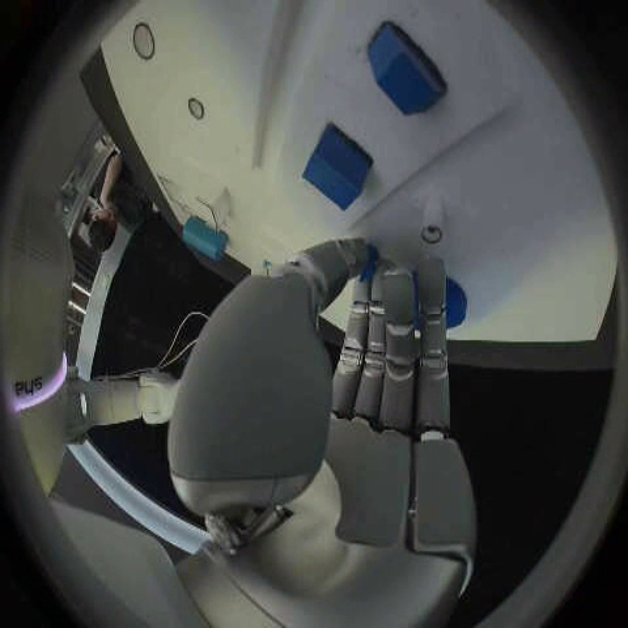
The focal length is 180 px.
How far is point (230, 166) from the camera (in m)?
0.096
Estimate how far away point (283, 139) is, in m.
0.067
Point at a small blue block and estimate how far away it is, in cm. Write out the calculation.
Pixel: (336, 166)
Edge pixels: (315, 148), (362, 187)
Size in pixels = √((362 - 315)² + (187 - 148)²) = 61 px
Physical size ≈ 1.9 cm
Depth = focal length · physical size / size in pixels = 180 · 1.9 / 61 = 5.6 cm
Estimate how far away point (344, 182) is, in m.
0.053
